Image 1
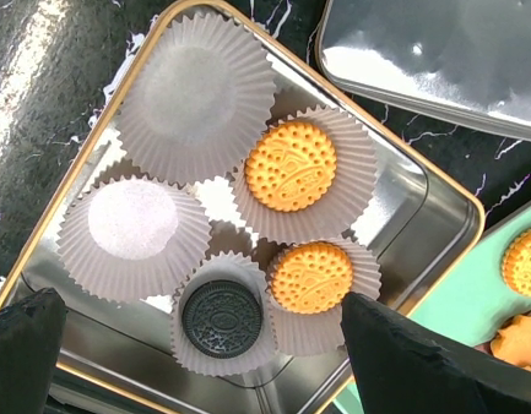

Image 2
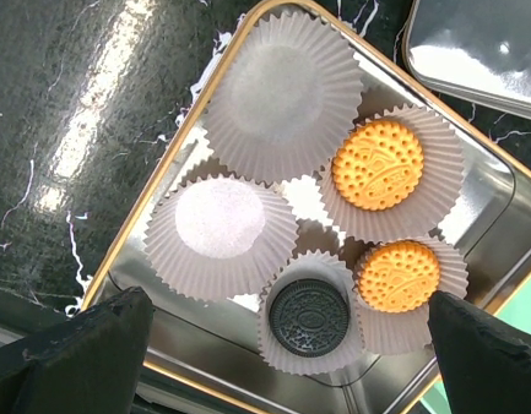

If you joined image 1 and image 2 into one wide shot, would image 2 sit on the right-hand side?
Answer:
no
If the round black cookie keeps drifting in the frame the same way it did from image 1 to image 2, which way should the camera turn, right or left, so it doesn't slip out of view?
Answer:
right
